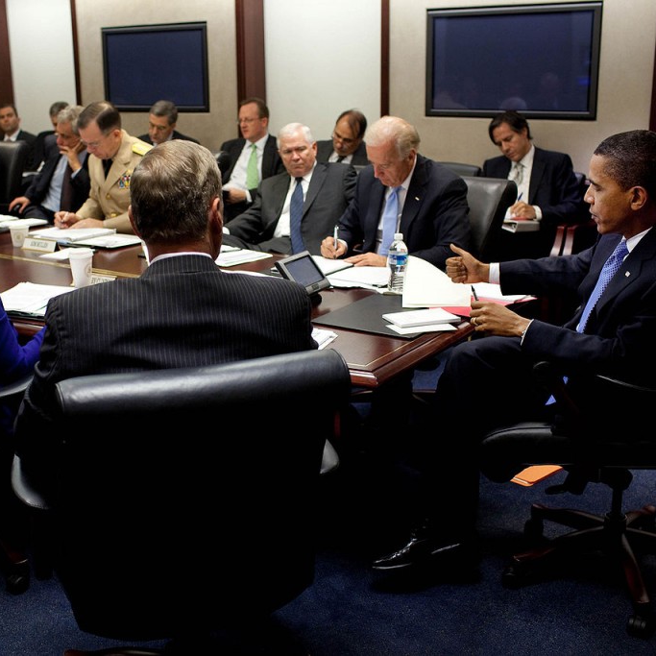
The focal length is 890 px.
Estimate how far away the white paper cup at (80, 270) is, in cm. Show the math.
Edges: (80, 247), (80, 287)
Real size ≈ 15.1 cm
Apparent size = 287 - 247 = 40 px
Distance = focal length × real size / apparent size = 890 × 15.1 / 40 = 336.0 cm
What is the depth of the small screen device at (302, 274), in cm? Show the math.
Edges: (275, 262), (320, 297)
Real size ≈ 19.8 cm
Apparent size = √((320 - 275)² + (297 - 262)²) = 57 px
Distance = focal length × real size / apparent size = 890 × 19.8 / 57 = 309.2 cm
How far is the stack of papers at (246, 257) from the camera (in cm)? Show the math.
Edges: (215, 260), (272, 254)
Real size ≈ 24.2 cm
Apparent size = √((272 - 215)² + (260 - 254)²) = 57 px
Distance = focal length × real size / apparent size = 890 × 24.2 / 57 = 377.9 cm
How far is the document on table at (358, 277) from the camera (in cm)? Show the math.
Edges: (327, 276), (389, 278)
Real size ≈ 23.7 cm
Apparent size = √((389 - 327)² + (278 - 276)²) = 62 px
Distance = focal length × real size / apparent size = 890 × 23.7 / 62 = 340.2 cm
